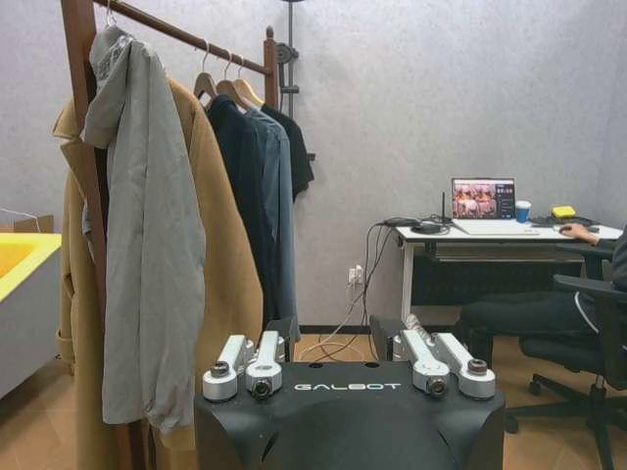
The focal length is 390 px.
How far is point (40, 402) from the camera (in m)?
1.744
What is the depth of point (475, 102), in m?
2.167
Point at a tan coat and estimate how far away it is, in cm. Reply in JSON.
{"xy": [231, 281], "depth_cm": 69.8}
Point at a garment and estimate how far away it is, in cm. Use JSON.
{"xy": [155, 232], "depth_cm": 57.7}
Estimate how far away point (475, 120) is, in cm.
218.7
